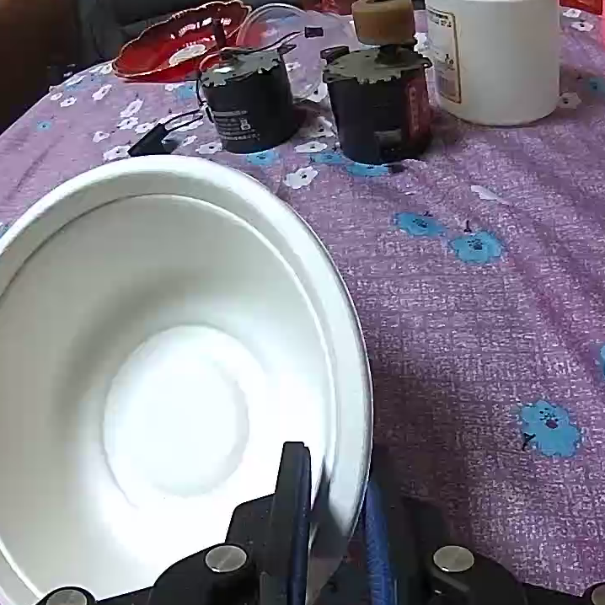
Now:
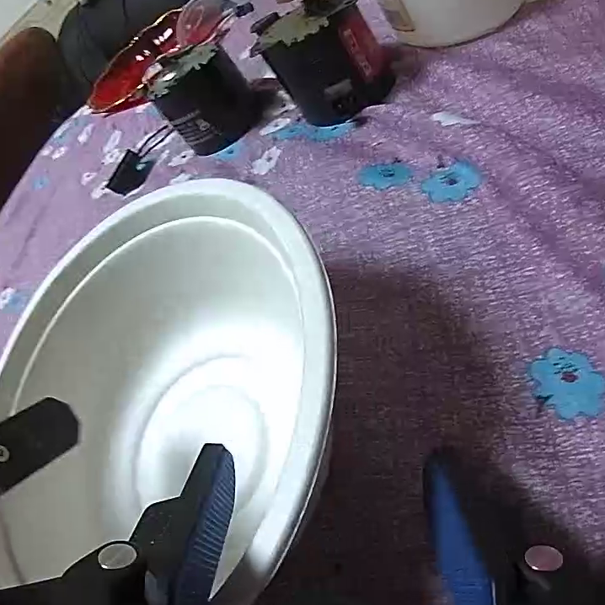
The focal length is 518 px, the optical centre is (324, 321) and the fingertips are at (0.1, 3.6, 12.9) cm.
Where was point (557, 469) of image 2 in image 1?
[536, 491]
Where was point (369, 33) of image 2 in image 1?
[426, 94]
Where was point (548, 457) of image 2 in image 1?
[530, 481]
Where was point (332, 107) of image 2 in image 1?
[379, 150]
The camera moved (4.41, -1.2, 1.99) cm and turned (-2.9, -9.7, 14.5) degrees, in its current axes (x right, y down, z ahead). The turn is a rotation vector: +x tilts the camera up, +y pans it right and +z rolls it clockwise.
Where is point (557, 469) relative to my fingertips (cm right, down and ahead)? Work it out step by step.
In image 1: (536, 491)
Lens distortion: too large to triangulate
Depth by eye ≈ 11.9 cm
Right of the camera ≈ 5.9 cm
Down from the camera ≈ 3.8 cm
Offset = (right, down, depth) − fingertips = (5.9, 3.8, 11.9) − (0.1, 3.6, 12.9) = (5.8, 0.2, -1.0) cm
If I closed now, would that point be between the fingertips? no
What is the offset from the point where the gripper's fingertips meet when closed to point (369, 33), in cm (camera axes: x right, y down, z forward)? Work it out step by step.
In image 1: (426, 94)
Lens distortion: significant, but it mostly cancels in the depth
Corrected for the turn = (426, 94) rotated by (2.9, 9.7, -14.5) degrees = (455, 21)
Disparity in x = 455 − 369 = 86 px
Pixels from centre = 455 − 324 = 131 px
Depth = (focal length × move right − pixels from centre × move ahead) / disparity = (518 × 4.41 − 131 × 1.99) / 86 = (2284.38 − 260.69) / 86 = 2023.69 / 86 = 23.5 cm
Right of the camera ≈ 2.3 cm
Down from the camera ≈ -14.7 cm
Offset = (right, down, depth) − fingertips = (2.3, -14.7, 23.5) − (0.1, 3.6, 12.9) = (2.2, -18.3, 10.6) cm
If I closed now, would that point be between the fingertips? no
